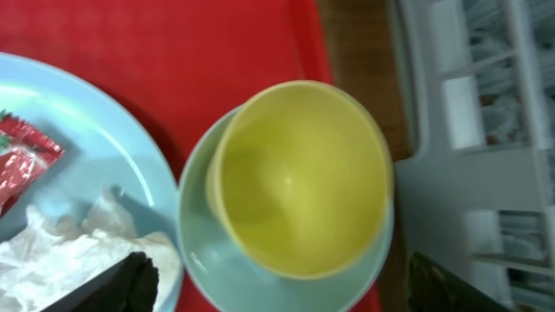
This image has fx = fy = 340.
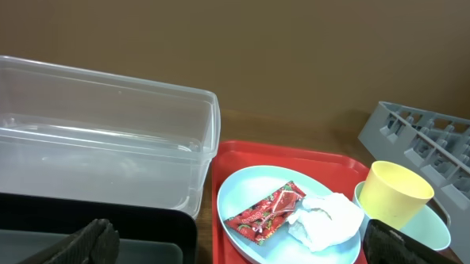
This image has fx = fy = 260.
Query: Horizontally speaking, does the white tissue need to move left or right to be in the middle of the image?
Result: left
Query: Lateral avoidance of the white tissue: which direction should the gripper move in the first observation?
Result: right
